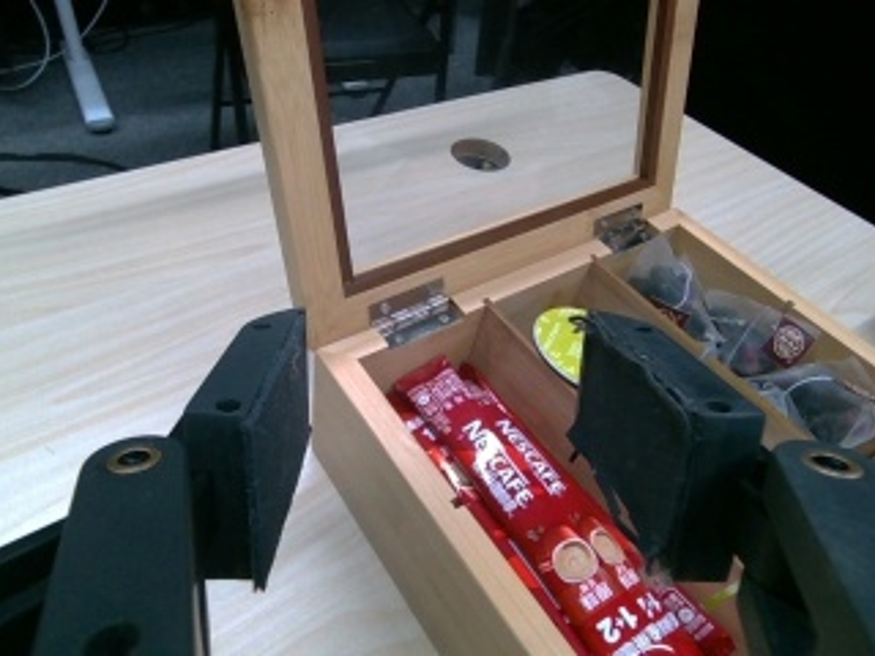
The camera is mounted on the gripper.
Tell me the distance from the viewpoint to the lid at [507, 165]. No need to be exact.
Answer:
roughly 27 cm
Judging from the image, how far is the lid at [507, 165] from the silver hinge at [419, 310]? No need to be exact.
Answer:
roughly 8 cm
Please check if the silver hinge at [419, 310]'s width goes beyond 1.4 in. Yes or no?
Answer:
no
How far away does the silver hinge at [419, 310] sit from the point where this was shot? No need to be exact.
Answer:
roughly 25 cm
